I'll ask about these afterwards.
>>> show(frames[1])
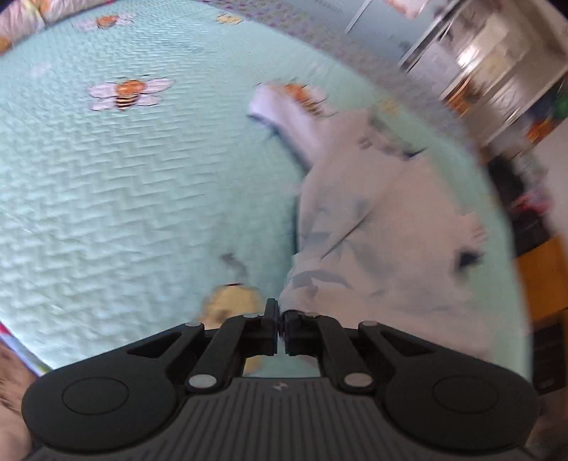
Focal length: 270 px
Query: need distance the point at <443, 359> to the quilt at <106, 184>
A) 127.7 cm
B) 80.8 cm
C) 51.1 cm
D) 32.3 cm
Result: D
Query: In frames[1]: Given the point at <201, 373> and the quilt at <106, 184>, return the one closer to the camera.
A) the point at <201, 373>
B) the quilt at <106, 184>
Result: A
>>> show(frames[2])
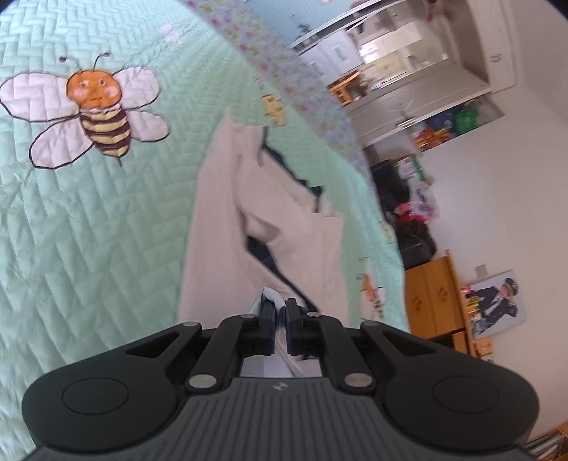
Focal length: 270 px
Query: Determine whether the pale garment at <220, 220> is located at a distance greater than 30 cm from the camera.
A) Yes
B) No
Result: B
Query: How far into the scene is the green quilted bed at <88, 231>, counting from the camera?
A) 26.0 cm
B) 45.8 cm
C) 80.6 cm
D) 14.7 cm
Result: D
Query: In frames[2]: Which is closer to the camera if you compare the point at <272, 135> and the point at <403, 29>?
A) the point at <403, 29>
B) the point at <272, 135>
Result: B
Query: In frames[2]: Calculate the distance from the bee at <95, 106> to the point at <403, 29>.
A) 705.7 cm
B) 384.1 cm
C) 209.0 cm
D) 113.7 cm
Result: B
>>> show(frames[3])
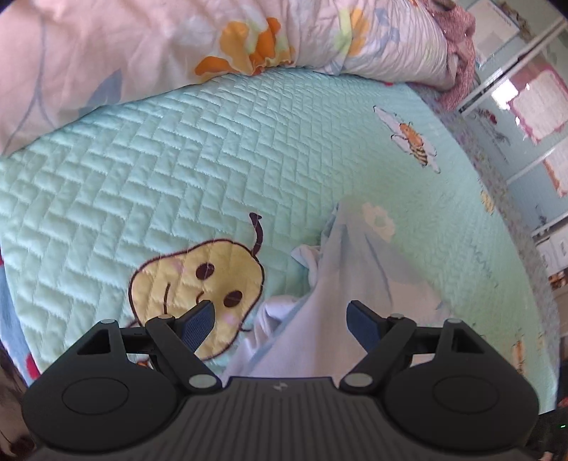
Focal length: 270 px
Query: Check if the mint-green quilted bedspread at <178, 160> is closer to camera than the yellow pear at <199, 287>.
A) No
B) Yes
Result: A
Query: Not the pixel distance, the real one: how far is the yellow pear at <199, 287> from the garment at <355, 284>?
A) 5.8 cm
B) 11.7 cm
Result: B
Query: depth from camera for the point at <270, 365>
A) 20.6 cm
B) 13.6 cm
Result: B
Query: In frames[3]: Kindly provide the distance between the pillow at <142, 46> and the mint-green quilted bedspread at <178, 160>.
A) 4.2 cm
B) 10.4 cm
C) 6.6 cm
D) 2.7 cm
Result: B
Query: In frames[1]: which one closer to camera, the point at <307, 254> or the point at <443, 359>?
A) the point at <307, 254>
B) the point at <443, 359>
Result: B
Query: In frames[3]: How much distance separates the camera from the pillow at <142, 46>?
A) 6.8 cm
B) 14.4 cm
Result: B
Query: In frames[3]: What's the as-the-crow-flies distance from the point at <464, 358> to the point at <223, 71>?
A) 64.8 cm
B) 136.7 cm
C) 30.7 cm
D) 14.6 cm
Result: C
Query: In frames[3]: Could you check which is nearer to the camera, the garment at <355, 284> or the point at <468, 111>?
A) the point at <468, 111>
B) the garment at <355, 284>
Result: B
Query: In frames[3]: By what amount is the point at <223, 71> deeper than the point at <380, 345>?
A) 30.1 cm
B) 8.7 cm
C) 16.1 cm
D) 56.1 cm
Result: C
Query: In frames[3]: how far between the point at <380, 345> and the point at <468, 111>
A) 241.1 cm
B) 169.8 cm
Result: A
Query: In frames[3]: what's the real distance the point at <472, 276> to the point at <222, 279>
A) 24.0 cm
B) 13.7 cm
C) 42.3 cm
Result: C
